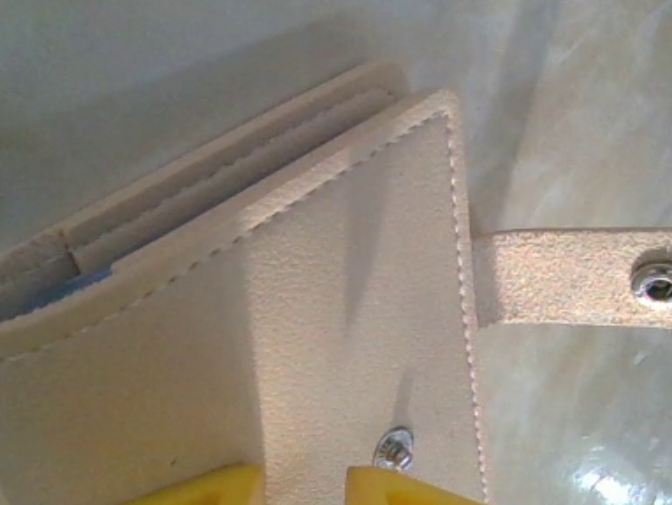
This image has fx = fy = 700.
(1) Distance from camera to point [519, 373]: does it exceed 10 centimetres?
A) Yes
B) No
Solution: A
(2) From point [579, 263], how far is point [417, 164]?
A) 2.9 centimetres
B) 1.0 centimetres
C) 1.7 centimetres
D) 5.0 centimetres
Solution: D
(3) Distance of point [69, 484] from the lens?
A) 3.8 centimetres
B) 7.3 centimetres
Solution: B
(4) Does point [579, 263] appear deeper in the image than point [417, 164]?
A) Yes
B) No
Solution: A
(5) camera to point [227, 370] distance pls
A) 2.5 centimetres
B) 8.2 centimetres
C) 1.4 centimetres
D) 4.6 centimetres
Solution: B
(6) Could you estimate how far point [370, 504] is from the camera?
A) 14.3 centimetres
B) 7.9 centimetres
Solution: B
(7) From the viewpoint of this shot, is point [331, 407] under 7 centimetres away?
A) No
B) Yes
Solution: A
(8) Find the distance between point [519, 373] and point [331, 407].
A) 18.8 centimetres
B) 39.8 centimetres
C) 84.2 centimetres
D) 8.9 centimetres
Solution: D
